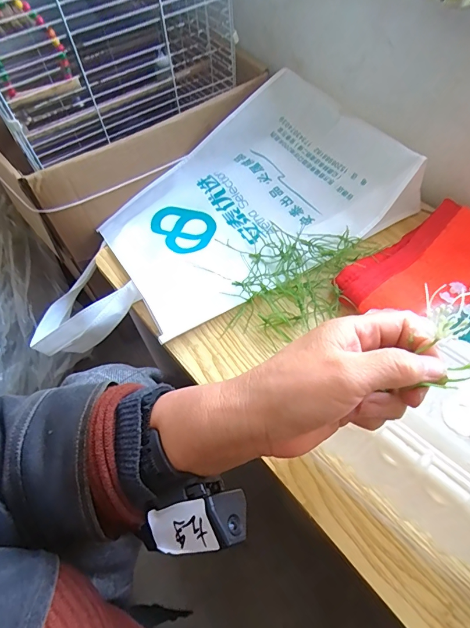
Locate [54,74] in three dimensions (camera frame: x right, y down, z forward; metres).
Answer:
(-0.238, -0.315, 0.490)

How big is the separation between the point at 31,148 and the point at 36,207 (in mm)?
85

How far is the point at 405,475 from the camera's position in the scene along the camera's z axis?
0.866ft

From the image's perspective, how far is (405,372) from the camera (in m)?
0.193

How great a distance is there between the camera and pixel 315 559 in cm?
64.8

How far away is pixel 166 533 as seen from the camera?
23.5 cm

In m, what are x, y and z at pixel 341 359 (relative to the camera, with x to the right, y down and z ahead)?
(0.055, 0.024, 0.194)

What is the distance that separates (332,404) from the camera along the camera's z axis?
0.625ft

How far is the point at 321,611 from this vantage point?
0.603m

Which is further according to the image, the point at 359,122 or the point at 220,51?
the point at 220,51

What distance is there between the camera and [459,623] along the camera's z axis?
0.276m

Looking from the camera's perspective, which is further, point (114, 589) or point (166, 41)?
point (166, 41)

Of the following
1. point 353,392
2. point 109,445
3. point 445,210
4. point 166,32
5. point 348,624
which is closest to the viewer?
point 353,392

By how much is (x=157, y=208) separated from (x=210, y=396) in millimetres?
377

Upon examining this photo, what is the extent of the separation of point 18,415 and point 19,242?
0.586 meters

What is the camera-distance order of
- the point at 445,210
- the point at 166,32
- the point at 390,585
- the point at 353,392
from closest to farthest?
the point at 353,392 → the point at 390,585 → the point at 445,210 → the point at 166,32

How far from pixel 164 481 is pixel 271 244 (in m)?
0.305

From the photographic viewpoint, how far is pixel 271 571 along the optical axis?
64.7 cm

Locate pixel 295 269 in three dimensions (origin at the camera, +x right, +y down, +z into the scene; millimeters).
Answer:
(71, -52, 437)

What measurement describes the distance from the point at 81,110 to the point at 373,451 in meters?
0.590

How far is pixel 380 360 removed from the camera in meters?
0.194

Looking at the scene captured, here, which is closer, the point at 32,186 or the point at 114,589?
the point at 114,589

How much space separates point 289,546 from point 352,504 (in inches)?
16.74
